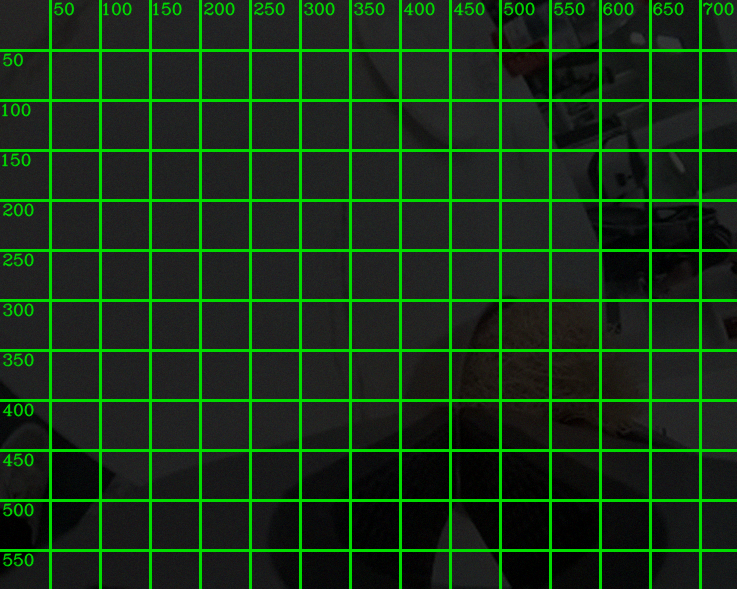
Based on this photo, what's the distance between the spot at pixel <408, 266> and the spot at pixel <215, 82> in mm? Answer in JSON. {"estimate_mm": 128}
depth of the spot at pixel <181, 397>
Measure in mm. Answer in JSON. {"estimate_mm": 101}
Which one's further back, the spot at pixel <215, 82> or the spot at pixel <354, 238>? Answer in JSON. {"estimate": "spot at pixel <354, 238>"}
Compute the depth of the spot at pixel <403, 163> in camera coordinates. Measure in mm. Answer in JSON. {"estimate_mm": 189}
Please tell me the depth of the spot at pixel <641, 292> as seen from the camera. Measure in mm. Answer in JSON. {"estimate_mm": 1671}
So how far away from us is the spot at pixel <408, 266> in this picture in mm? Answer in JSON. {"estimate_mm": 178}
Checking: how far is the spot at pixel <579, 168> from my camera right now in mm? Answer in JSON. {"estimate_mm": 2170}
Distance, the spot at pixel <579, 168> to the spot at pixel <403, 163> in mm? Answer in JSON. {"estimate_mm": 2793}
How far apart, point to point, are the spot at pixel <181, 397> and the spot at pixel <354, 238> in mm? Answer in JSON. {"estimate_mm": 97}
